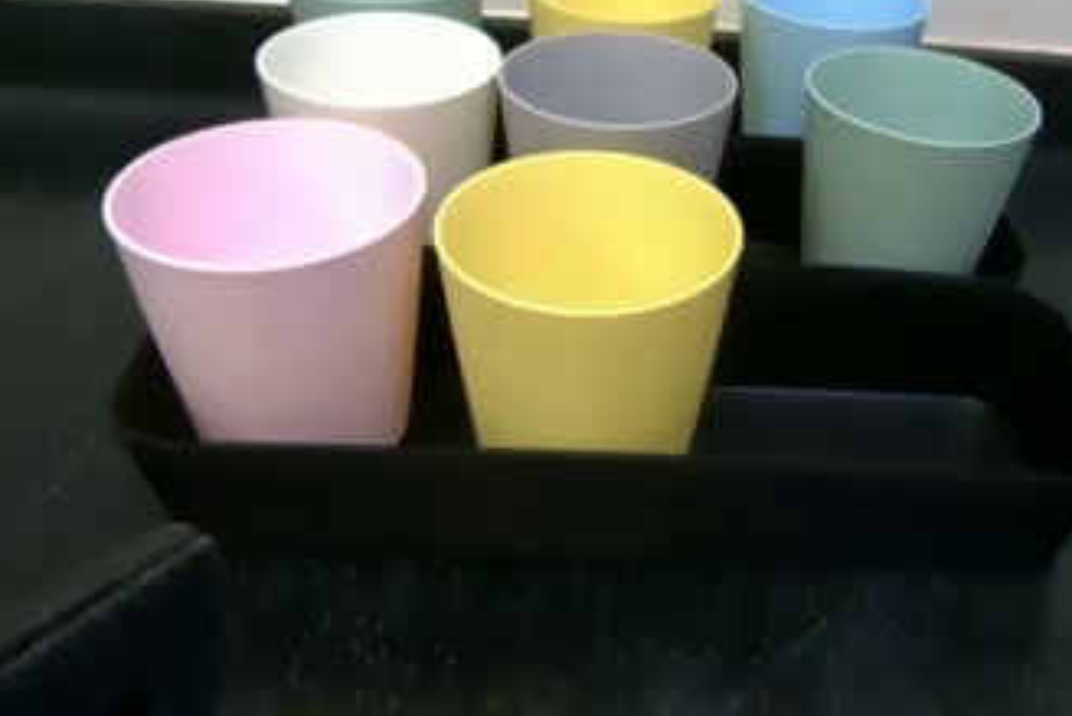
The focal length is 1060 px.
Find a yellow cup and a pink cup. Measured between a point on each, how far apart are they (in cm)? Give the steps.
Yellow cup: pixel (583, 233), depth ≈ 30.9 cm
Pink cup: pixel (263, 214), depth ≈ 29.5 cm
Gap in the image plane ≈ 8.8 cm
Depth gap = 30.9 − 29.5 = 1.4 cm
Straight-line distance = √(gap in the image plane² + depth gap²) = √(8.8² + 1.4²) = 8.9 cm
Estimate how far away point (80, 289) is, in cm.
38.9
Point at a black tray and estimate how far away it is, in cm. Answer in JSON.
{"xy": [910, 433], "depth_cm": 34.9}
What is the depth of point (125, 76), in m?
0.524
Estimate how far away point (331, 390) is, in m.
0.276
